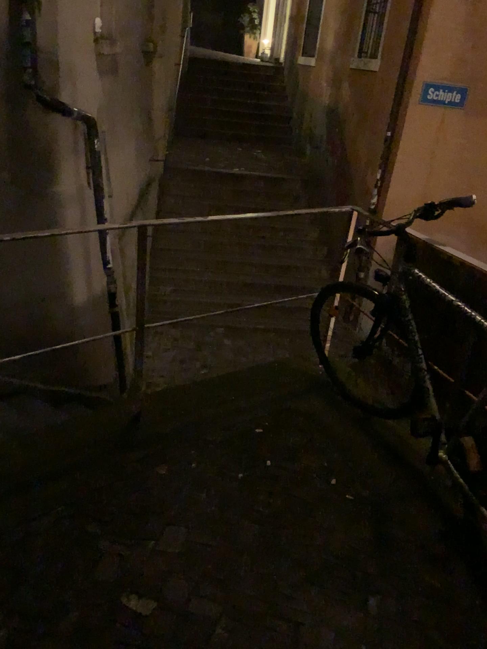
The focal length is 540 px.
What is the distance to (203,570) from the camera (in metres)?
1.71

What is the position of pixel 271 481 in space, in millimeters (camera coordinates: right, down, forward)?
(114, 649, 2125)

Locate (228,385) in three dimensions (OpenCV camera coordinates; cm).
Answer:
(-7, 35, 274)

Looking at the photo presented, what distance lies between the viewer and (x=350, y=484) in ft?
7.10

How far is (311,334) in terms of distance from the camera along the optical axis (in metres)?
2.71

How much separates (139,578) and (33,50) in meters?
2.74

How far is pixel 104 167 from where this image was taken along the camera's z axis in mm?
3854

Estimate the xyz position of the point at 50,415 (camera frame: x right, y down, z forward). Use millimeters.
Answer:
(-1056, 542, 2961)

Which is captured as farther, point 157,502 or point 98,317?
point 98,317

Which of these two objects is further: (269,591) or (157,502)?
(157,502)

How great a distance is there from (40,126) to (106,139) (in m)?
0.88

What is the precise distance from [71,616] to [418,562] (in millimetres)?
1133

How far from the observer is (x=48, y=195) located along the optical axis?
3.37 metres

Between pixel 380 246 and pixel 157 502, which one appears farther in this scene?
pixel 380 246

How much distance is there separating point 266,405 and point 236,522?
0.77 m

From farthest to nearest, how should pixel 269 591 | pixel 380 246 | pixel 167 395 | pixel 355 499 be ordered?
1. pixel 167 395
2. pixel 380 246
3. pixel 355 499
4. pixel 269 591

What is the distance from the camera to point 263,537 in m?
1.86

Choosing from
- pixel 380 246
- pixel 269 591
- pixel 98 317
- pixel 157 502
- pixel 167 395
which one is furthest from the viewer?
pixel 98 317

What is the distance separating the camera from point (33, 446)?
216cm

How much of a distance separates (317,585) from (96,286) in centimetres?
296

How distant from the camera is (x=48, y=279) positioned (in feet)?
11.9

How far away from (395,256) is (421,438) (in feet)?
2.65

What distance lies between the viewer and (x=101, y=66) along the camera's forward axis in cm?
386
